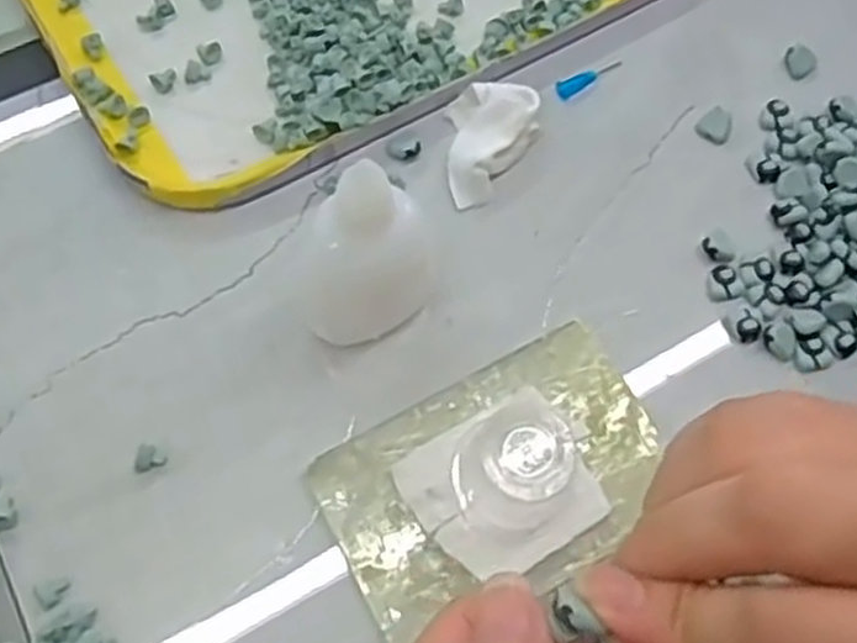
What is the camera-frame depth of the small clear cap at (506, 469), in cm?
27.2
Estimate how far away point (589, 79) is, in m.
0.36
